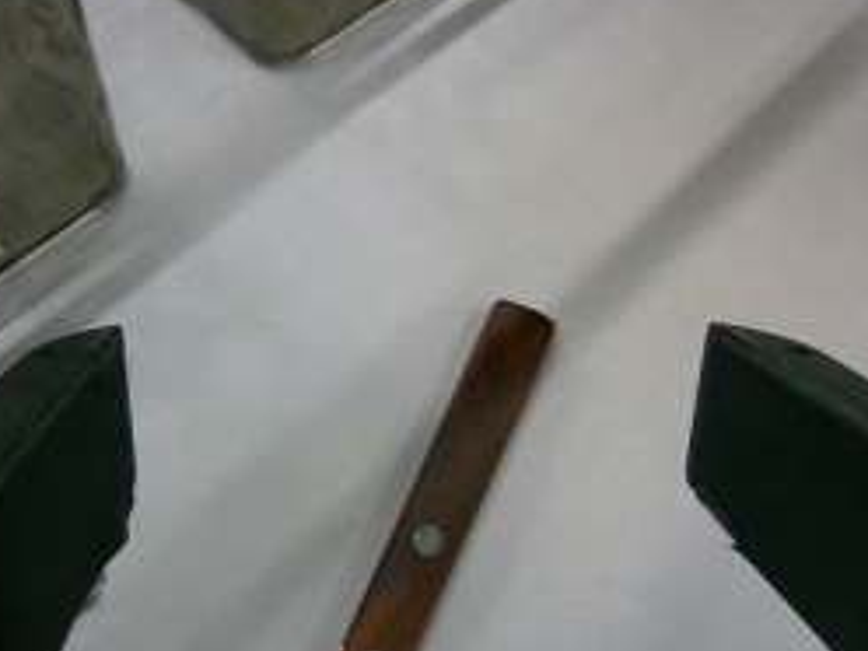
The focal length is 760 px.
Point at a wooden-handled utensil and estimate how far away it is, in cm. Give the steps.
Pixel: (407, 568)
Endpoints: (399, 511), (463, 540)
Apparent size = sqrt((463 - 399)**2 + (540 - 511)**2) = 70 px
Physical size ~ 1.5 cm
Distance = focal length * physical size / apparent size = 760 * 1.5 / 70 = 16.3 cm
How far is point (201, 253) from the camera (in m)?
0.193
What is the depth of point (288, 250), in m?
0.195
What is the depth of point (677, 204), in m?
0.209
